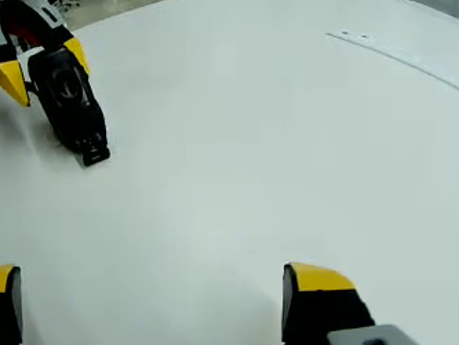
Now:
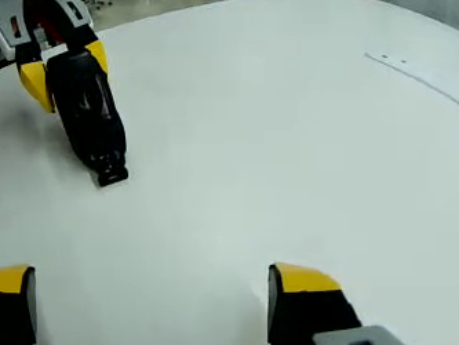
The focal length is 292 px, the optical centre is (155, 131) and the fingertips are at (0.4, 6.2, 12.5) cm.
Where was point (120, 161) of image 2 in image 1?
[102, 142]
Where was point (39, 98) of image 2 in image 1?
[16, 97]
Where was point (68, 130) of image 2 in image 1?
[51, 119]
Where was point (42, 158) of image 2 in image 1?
[25, 153]
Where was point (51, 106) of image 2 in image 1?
[28, 102]
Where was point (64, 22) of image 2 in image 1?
[40, 25]
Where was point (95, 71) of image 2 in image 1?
[73, 64]
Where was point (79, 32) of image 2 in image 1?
[55, 32]
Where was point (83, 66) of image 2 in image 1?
[61, 61]
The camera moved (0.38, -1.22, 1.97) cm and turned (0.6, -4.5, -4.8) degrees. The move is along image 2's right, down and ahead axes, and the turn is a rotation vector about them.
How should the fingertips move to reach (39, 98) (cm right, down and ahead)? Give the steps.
In image 1: (16, 97)
Lens distortion: too large to triangulate
Estimated depth ≈ 24.7 cm
Right of the camera ≈ -10.4 cm
Down from the camera ≈ -3.0 cm
From the fingertips = (right, down, depth) - fingertips = (-10.4, -3.0, 24.7) - (0.4, 6.2, 12.5) = (-10.8, -9.2, 12.2) cm
Would the fingertips close on that exact spot? no
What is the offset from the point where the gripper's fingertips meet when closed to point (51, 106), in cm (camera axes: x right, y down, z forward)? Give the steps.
In image 1: (28, 102)
Lens distortion: too large to triangulate
Estimated depth ≈ 24.7 cm
Right of the camera ≈ -9.2 cm
Down from the camera ≈ -2.2 cm
From the fingertips = (right, down, depth) - fingertips = (-9.2, -2.2, 24.7) - (0.4, 6.2, 12.5) = (-9.6, -8.4, 12.2) cm
Would the fingertips close on that exact spot? no
